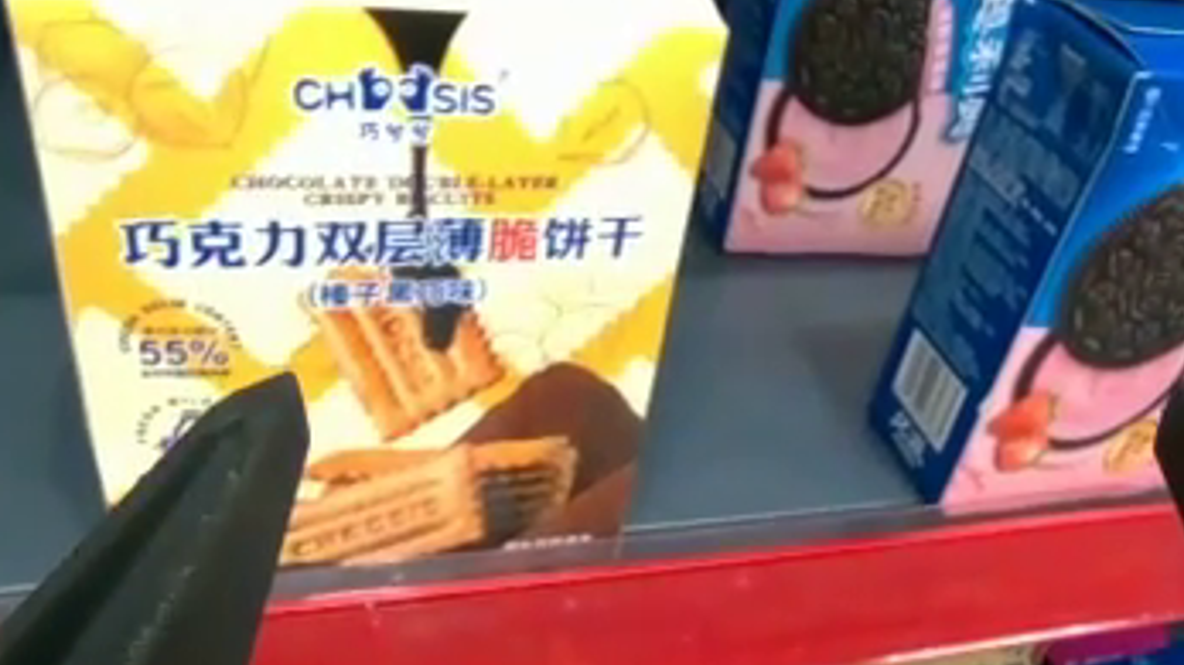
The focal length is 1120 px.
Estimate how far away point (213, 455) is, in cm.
10.4
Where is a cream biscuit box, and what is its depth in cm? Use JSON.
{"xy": [373, 134], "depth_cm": 19.6}
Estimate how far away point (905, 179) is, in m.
0.415
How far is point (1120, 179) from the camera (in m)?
0.259
